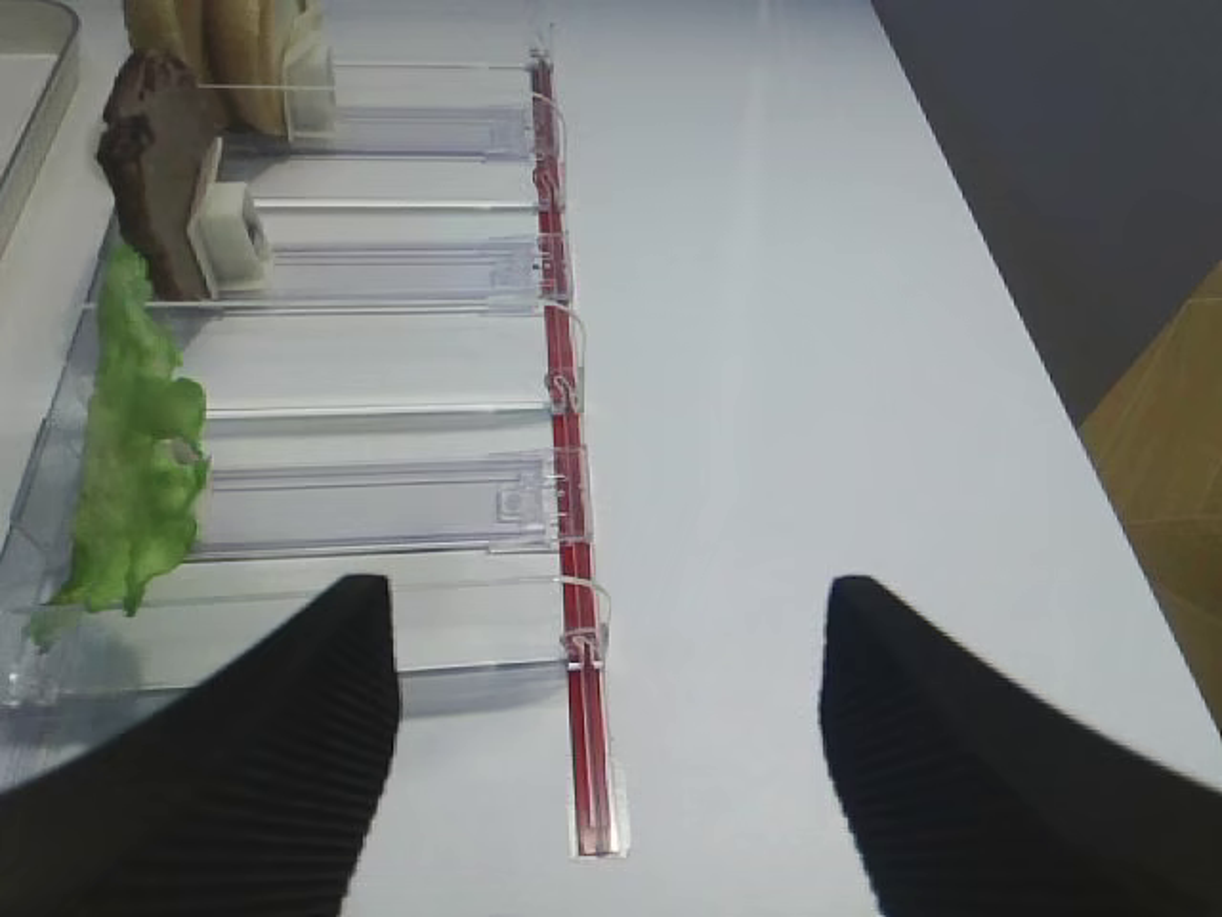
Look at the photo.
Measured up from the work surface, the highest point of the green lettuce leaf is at 102 millimeters.
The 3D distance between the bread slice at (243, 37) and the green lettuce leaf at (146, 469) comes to 211 millimeters.
